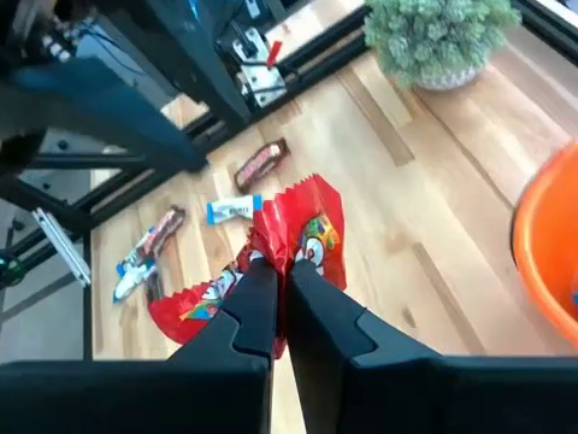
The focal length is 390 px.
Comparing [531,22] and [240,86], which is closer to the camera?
[531,22]

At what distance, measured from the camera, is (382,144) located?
1.676ft

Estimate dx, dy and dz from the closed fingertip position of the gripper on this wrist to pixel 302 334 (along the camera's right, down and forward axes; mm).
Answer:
(3, 6, -29)

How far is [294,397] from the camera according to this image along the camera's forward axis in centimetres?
42.4

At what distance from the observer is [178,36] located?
123 millimetres

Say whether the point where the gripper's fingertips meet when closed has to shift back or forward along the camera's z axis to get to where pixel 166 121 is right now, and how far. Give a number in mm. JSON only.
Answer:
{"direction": "forward", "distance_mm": 44}

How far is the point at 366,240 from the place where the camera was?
0.464 meters

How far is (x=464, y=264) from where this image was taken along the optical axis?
41.1cm

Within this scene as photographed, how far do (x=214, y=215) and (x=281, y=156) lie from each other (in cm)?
12.7

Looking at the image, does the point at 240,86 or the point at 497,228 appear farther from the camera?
the point at 240,86

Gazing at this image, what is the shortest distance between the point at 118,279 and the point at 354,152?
419mm

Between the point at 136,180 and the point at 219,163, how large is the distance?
0.169m

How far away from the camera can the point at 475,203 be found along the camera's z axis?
43.1cm

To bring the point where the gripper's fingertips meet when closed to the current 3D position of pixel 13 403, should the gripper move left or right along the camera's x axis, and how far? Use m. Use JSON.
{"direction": "left", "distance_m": 0.025}

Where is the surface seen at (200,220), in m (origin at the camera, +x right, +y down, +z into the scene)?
(-0.137, 0.004, 0.593)

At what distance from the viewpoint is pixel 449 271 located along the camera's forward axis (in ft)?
1.355

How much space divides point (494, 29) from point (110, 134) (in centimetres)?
41.7

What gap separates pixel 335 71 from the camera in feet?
1.964

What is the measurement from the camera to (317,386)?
0.073 metres

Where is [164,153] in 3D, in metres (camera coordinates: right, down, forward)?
(-0.046, -0.023, 0.140)

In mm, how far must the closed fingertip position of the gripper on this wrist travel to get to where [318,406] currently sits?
41

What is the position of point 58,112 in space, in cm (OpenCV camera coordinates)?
(-8.1, -3.7, 13.0)

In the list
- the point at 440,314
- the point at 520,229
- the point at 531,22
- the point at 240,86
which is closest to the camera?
the point at 520,229

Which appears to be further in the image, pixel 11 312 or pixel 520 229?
pixel 11 312

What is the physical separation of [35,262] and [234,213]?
47.9cm

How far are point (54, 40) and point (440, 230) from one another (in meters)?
0.394

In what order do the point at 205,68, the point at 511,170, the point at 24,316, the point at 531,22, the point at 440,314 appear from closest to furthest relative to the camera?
the point at 205,68, the point at 440,314, the point at 511,170, the point at 531,22, the point at 24,316
